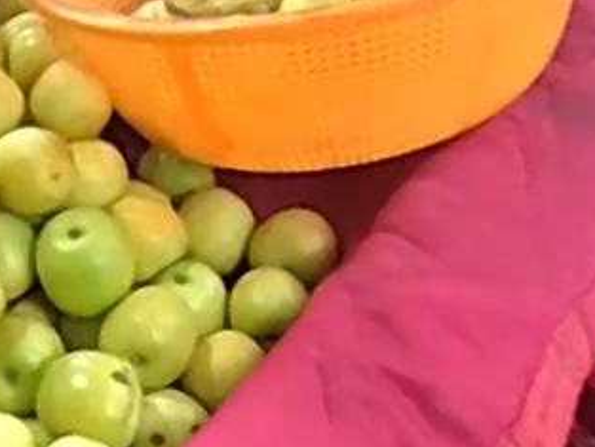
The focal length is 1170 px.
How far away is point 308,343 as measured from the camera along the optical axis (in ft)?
1.496

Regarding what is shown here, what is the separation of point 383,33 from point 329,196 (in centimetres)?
11.1

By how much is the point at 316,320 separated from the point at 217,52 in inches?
4.45

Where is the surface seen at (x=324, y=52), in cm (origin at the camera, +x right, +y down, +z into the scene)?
(1.0, -6.6, 46.3)

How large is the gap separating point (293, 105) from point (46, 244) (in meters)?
0.115

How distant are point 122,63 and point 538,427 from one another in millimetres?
227

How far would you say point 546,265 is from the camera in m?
0.513

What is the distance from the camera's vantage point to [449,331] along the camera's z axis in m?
0.460

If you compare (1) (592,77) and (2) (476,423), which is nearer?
(2) (476,423)

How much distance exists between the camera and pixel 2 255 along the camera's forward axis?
0.471 metres

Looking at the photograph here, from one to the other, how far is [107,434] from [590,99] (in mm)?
272

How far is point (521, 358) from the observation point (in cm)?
48.7

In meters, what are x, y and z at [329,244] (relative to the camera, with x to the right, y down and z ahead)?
(0.014, 0.010, 0.529)

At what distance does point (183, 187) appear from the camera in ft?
1.839

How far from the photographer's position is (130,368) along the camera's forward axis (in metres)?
0.440

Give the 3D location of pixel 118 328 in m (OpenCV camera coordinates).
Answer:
(-0.071, 0.041, 0.460)

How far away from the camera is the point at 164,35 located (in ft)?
1.540

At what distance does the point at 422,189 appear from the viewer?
50.6cm

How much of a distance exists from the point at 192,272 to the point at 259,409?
0.322 ft
